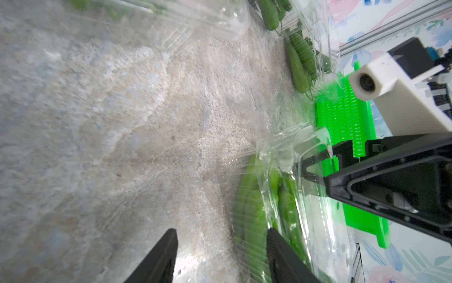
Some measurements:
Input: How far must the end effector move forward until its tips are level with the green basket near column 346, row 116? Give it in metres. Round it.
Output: 0.27 metres
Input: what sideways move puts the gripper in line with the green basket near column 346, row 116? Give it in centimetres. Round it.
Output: 27 centimetres to the right
